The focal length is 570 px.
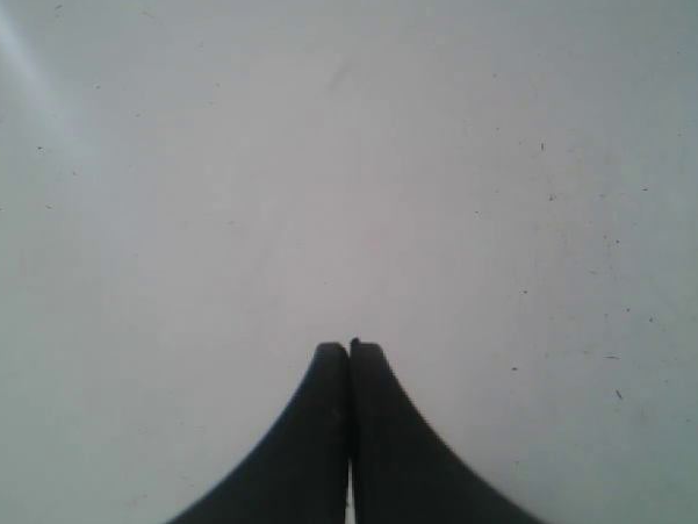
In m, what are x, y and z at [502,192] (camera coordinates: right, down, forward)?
(0.084, -0.038, 0.313)

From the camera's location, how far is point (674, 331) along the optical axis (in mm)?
247

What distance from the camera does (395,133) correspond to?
0.359m

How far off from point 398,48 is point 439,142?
0.121 metres

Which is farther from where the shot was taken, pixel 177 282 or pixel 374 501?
pixel 177 282

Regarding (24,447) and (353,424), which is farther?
(24,447)

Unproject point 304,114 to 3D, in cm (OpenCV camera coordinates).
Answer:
(-3.0, -10.1, 38.5)

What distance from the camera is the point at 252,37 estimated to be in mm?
468

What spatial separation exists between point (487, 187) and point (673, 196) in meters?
0.092

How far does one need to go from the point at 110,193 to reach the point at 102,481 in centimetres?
18.3

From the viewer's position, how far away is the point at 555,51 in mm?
395

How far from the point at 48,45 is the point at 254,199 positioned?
0.318m

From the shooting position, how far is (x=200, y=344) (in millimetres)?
271

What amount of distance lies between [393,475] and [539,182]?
271mm

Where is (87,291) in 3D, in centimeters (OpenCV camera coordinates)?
(-13.7, 1.5, 30.0)

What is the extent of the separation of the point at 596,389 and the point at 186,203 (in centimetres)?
23.7

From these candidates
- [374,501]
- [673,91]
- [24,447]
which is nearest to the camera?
[374,501]

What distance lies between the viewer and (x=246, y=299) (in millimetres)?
285

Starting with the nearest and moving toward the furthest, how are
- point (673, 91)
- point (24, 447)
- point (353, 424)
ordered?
point (353, 424) < point (24, 447) < point (673, 91)

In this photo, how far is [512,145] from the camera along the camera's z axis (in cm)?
33.8

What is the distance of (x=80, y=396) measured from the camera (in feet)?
0.852

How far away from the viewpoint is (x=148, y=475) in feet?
0.766

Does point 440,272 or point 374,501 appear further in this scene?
point 440,272
